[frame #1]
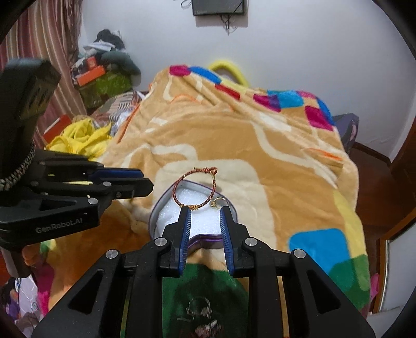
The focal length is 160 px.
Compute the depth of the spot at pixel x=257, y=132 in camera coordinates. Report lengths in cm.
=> Depth: 29.5 centimeters.
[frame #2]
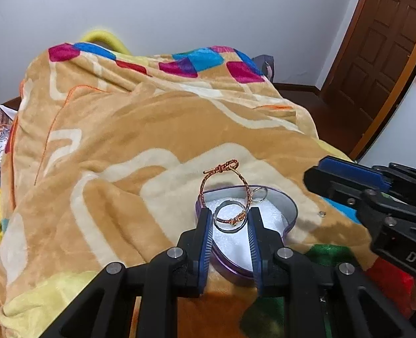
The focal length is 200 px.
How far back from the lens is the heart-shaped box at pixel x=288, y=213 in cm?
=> The heart-shaped box at pixel x=288, y=213 sits about 19.5 centimeters away.
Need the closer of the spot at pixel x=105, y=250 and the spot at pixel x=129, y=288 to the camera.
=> The spot at pixel x=129, y=288 is closer to the camera.
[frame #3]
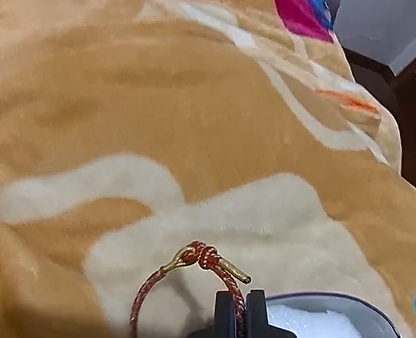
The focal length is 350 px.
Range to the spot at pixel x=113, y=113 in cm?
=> It's 17.8 centimeters away.
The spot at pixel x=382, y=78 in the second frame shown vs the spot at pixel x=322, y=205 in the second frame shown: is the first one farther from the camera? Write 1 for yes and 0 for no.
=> 1
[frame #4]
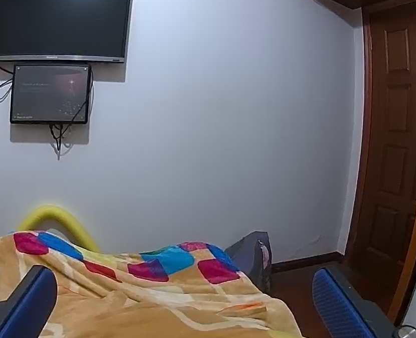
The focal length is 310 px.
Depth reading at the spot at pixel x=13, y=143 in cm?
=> It's roughly 133.8 centimeters from the lens.
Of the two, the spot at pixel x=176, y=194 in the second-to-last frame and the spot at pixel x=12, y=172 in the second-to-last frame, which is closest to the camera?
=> The spot at pixel x=12, y=172 in the second-to-last frame is closer.
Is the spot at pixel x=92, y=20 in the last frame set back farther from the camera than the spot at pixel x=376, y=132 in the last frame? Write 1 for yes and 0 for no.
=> 0
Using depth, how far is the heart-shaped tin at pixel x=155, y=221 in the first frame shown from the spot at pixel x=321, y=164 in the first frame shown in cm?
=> Just about 36.4 centimeters.
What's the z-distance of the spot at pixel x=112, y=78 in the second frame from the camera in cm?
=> Around 41.7 centimeters.
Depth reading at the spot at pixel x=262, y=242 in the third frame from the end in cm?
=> I'd estimate 8.7 centimeters.
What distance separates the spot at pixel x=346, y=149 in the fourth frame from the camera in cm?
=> 221.5 centimeters or so.
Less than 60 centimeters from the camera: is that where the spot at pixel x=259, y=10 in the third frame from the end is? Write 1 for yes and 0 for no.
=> 0
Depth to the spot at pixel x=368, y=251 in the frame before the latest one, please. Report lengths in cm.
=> Approximately 22.3 centimeters.
